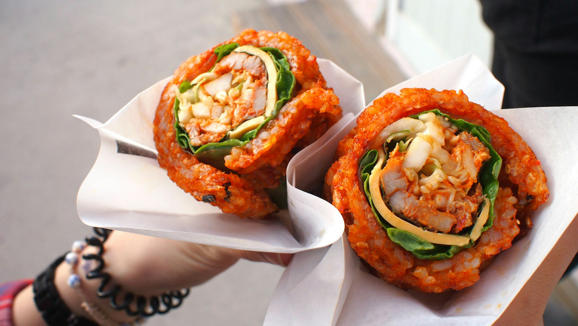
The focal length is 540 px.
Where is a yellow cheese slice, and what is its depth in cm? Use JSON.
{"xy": [401, 222], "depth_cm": 19.5}
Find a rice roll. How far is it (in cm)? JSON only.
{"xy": [434, 189], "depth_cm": 19.8}
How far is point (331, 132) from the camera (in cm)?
22.9
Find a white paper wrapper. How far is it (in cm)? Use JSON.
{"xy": [176, 209], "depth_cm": 24.3}
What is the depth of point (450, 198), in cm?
19.7
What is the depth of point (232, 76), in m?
0.23
